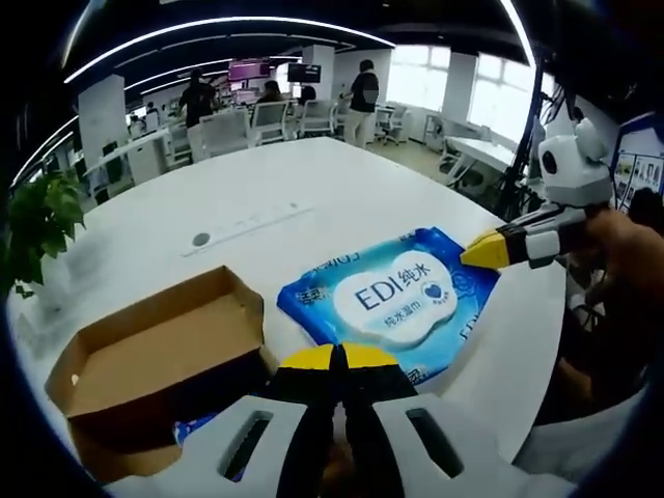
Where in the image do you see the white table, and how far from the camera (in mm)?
(311,196), 508 mm

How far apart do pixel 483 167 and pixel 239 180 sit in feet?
7.95

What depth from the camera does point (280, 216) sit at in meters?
0.44

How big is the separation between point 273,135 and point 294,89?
5.452 feet

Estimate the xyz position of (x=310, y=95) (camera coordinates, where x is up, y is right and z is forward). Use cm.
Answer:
(220.4, -42.4, 262.4)

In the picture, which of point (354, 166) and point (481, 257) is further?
point (354, 166)

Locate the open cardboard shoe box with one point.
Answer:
(156,363)

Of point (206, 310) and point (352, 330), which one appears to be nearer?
point (352, 330)

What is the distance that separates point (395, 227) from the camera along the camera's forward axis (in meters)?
0.43

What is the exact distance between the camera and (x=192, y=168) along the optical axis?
673 mm

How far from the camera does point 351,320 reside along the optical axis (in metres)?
0.14

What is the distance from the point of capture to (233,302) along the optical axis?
0.25m

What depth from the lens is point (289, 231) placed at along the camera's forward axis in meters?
0.40

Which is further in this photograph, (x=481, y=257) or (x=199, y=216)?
(x=199, y=216)

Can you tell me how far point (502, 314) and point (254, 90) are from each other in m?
3.60

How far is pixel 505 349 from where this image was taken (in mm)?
226

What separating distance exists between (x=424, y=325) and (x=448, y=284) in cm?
5.0

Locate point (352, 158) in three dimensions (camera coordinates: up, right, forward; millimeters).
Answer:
(329, 45, 761)

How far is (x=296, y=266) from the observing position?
336 millimetres
